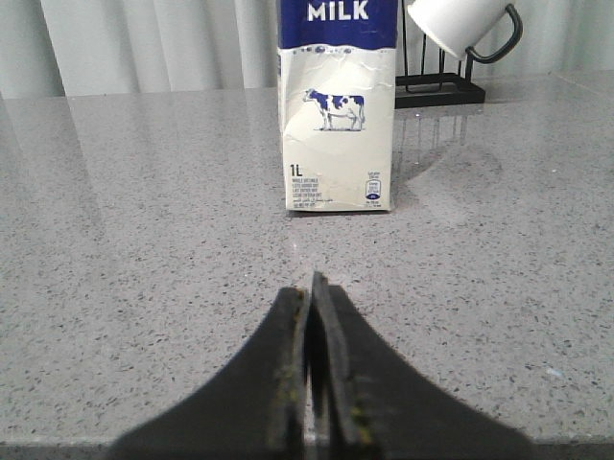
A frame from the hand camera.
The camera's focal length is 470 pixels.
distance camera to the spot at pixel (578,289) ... 24 centimeters
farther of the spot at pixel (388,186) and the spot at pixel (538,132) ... The spot at pixel (538,132)
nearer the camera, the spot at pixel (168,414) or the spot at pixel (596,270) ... The spot at pixel (168,414)
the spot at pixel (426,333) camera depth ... 22 centimeters
